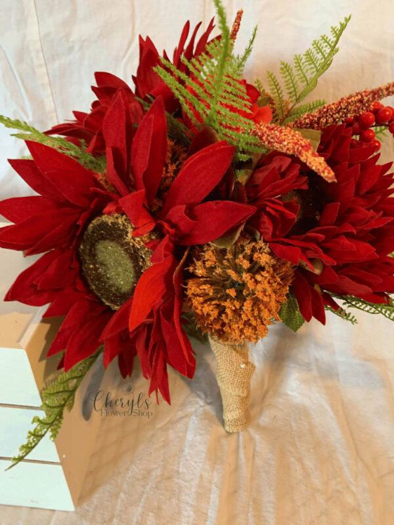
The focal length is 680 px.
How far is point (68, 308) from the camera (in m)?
0.531
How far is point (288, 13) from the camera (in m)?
0.624
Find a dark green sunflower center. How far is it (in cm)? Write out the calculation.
Position in the image: (112, 258)
Edge pixels: (109, 215), (116, 309)
Size in pixels = sqrt((116 - 109)**2 + (309 - 215)**2) = 94 px
Real size ~ 7.1 cm
Distance = focal length * real size / size in pixels = 680 * 7.1 / 94 = 51.4 cm
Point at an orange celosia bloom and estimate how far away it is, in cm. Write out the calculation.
Position in the image: (238, 289)
Edge pixels: (197, 323), (275, 256)
Size in pixels = sqrt((275 - 197)**2 + (323 - 256)**2) = 103 px
Real size ~ 7.6 cm
Distance = focal length * real size / size in pixels = 680 * 7.6 / 103 = 50.2 cm
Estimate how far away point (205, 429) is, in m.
0.660
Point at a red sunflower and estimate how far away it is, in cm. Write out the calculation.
Position in the image: (173, 241)
Edge pixels: (152, 388), (159, 97)
Size in pixels = sqrt((159 - 152)**2 + (388 - 97)**2) = 291 px
Real size ~ 20.3 cm
Distance = focal length * real size / size in pixels = 680 * 20.3 / 291 = 47.4 cm
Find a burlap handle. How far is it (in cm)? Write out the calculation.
Position in the image: (234, 382)
Edge pixels: (229, 342), (238, 431)
Size in pixels = sqrt((238 - 229)**2 + (431 - 342)**2) = 89 px
Real size ~ 8.2 cm
Distance = focal length * real size / size in pixels = 680 * 8.2 / 89 = 62.7 cm
